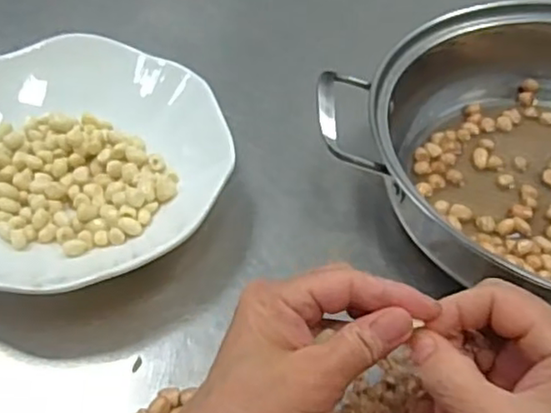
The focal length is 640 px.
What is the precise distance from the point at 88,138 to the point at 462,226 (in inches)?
10.44

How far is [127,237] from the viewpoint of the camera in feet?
1.34

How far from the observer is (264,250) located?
1.424 feet

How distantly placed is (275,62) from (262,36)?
0.04 m

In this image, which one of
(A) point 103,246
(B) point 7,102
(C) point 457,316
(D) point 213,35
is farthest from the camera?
(D) point 213,35

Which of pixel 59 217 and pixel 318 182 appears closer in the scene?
pixel 59 217

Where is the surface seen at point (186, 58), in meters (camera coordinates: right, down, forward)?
(-0.079, -0.131, 0.562)

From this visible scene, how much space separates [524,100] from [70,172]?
13.94 inches

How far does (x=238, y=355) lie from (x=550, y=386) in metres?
0.13

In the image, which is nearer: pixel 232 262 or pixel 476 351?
pixel 476 351

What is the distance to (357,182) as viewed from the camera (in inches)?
18.51

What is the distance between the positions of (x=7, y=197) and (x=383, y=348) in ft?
0.91

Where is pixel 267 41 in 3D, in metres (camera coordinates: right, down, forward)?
(-0.008, -0.151, 0.585)

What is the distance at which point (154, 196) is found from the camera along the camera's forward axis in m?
0.42

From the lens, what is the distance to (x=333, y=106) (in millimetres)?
397

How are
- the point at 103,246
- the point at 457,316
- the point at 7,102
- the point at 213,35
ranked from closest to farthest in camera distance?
the point at 457,316 → the point at 103,246 → the point at 7,102 → the point at 213,35

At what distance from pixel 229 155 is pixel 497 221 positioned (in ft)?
0.61

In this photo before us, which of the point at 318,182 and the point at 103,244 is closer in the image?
the point at 103,244

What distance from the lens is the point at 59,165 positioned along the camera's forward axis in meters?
0.45

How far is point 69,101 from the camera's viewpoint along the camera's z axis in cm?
48.1

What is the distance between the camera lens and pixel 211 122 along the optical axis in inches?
17.56

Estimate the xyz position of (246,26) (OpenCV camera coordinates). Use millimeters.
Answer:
(-28, -168, 597)

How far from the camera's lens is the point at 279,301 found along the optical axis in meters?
0.28
